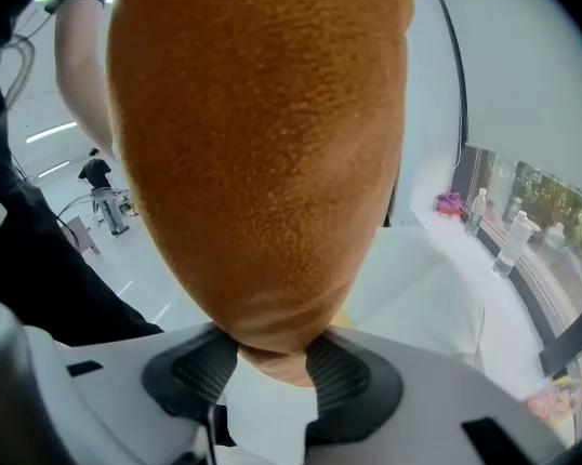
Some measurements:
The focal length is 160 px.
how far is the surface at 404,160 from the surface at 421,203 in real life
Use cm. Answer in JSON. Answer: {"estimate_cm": 38.3}
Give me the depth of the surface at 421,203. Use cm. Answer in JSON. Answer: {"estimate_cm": 88.9}
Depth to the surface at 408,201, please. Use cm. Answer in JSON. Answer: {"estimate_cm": 96.6}
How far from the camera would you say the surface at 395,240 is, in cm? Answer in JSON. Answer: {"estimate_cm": 52.1}
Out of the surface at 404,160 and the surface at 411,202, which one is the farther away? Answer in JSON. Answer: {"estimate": "surface at 404,160"}
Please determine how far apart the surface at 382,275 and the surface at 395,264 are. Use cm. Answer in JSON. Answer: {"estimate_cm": 5.5}
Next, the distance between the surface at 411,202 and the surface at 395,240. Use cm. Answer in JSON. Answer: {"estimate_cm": 59.8}
